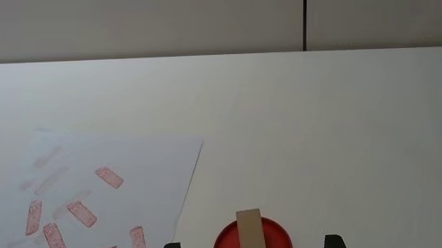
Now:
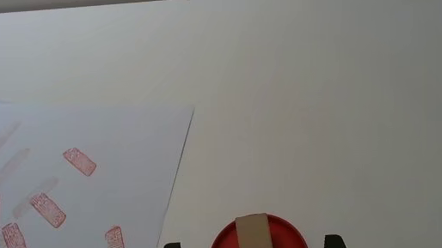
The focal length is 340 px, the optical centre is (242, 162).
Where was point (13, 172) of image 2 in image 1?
[53, 184]
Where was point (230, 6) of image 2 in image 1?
[235, 62]
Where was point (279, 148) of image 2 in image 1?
[272, 169]
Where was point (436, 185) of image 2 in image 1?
[394, 197]
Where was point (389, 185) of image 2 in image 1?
[357, 197]
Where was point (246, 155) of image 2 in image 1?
[245, 174]
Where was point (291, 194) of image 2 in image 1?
[280, 203]
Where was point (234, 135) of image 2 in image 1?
[236, 159]
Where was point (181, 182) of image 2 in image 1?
[193, 193]
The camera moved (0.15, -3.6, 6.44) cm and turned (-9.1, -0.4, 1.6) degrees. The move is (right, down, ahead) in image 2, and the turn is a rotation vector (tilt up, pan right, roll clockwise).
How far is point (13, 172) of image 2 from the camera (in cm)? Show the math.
Same point in image 1: (53, 184)
Lens distortion: small
With the camera's turn undone = (53, 184) rotated by (9.1, 0.4, -1.6) degrees = (56, 135)
Parallax in x = 56 - 13 = 43 px
Pixels from centre = 56 - 242 = -186 px
Depth = (focal length · move right - pixels from centre · move ahead) / parallax = (340 · 0.15 - (-186) · 6.44) / 43 = (51 - (-1197.84)) / 43 = 1248.84 / 43 = 29.0 cm
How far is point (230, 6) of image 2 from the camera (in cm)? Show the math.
Same point in image 1: (235, 62)
Lens distortion: small
With the camera's turn undone = (235, 62) rotated by (9.1, 0.4, -1.6) degrees = (233, 0)
Parallax in y = 0 - 6 = -6 px, too small to triangulate
Depth by eye ≈ 36.9 cm
